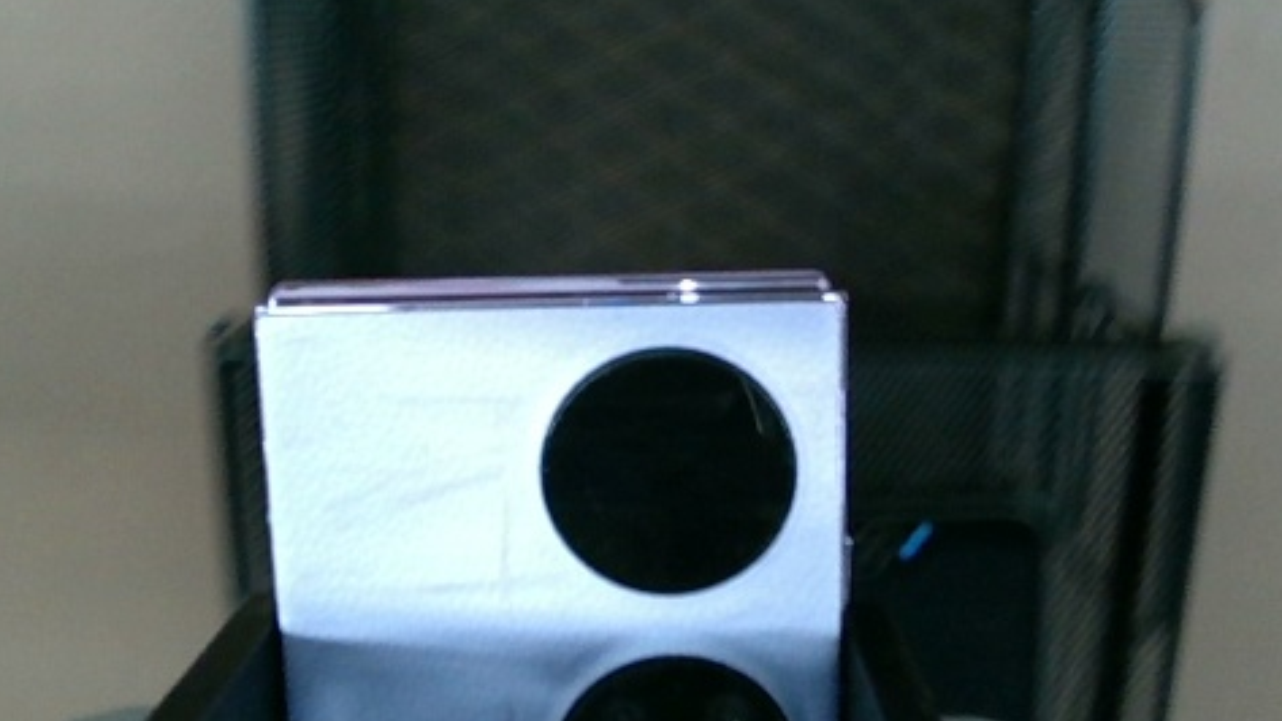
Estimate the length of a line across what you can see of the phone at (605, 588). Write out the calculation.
Physical size: about 7.6 cm
Endpoints: (275, 593), (847, 585)
Size in the image = sqrt((847 - 275)^2 + (593 - 585)^2) = 572 px
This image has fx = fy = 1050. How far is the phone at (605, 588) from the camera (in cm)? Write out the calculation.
Depth = focal length * physical size / size in the image = 1050 * 7.6 / 572 = 14.0 cm
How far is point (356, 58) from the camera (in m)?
0.360
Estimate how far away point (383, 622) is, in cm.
13.9
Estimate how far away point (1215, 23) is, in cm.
38.9
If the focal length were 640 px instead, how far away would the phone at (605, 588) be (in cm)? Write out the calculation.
Depth = focal length * physical size / size in the image = 640 * 7.6 / 572 = 8.5 cm
